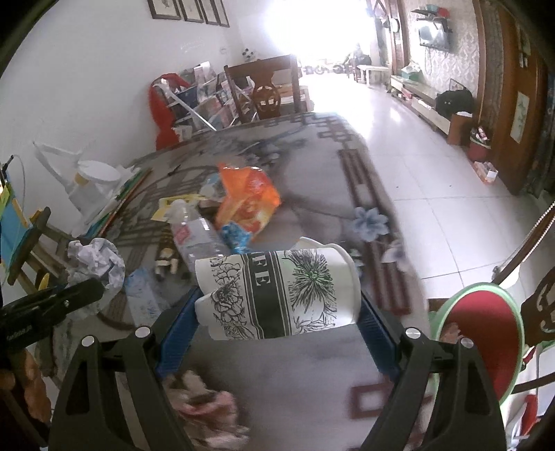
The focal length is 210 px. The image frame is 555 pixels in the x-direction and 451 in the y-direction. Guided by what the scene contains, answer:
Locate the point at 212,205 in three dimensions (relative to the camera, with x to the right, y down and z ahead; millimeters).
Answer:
(-107, -47, 340)

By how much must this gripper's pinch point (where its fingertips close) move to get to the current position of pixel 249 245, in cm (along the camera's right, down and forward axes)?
(-4.2, -1.9, 18.1)

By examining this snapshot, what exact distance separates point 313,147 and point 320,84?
4535 mm

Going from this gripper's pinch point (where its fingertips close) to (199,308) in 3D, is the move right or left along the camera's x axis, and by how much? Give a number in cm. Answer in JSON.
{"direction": "left", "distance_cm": 4.0}

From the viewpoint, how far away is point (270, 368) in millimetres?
196

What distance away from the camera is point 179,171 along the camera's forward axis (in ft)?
1.75

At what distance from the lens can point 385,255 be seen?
9.88 inches

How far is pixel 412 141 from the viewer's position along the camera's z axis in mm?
1740

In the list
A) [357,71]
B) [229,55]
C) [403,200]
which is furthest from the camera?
[357,71]

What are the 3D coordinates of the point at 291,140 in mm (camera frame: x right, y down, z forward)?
(35, -234, 498)

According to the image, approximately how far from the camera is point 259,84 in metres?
0.98

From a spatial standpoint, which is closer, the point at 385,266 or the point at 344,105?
the point at 385,266

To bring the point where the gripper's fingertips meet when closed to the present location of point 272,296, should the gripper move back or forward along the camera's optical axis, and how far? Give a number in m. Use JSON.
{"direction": "back", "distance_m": 0.031}

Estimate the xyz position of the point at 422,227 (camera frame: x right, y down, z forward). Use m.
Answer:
(0.905, -0.043, 1.115)

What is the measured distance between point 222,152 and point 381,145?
5.866 ft

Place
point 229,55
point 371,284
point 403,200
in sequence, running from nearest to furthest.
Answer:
point 371,284
point 403,200
point 229,55

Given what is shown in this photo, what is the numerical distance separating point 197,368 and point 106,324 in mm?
217

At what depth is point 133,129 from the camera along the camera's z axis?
30.92 inches

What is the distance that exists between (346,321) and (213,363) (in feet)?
0.62

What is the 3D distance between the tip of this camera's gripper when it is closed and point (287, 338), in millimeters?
116

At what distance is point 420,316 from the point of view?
19.1 cm

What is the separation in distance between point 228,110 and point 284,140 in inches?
45.21

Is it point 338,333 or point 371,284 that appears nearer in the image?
point 338,333

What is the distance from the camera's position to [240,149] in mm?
525

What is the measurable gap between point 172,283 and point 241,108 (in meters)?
1.16

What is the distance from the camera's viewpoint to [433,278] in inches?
35.51

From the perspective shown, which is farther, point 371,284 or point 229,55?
point 229,55
